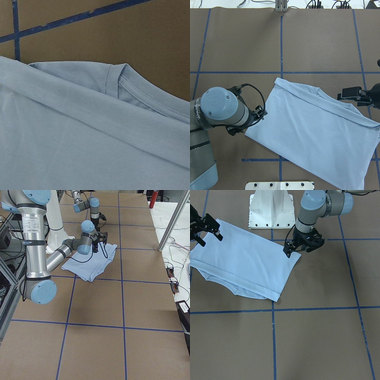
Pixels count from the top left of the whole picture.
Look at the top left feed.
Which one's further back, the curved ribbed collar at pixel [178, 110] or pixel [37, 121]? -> pixel [37, 121]
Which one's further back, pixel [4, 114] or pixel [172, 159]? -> pixel [4, 114]
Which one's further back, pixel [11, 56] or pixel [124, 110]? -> pixel [11, 56]
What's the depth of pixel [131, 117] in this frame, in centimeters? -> approx. 32.8 centimeters
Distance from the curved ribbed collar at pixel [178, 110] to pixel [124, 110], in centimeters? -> approx. 5.7 centimeters
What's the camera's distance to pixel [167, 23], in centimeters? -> approx. 35.4 centimeters
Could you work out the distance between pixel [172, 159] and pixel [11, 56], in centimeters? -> approx. 28.3 centimeters
